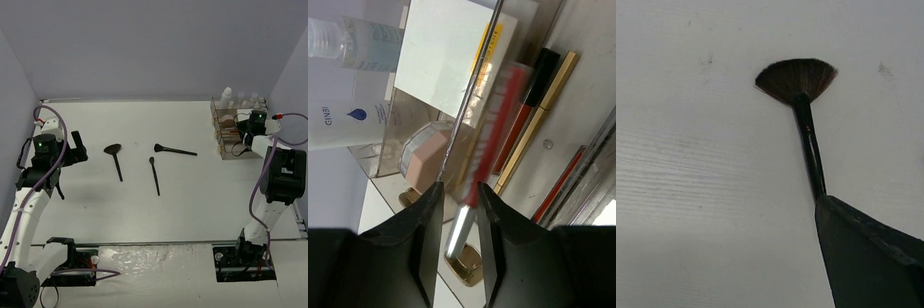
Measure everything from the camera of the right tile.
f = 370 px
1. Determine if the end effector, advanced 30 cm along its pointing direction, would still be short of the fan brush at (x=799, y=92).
No
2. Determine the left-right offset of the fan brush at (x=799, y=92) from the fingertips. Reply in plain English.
Probably 8.3 cm to the right.
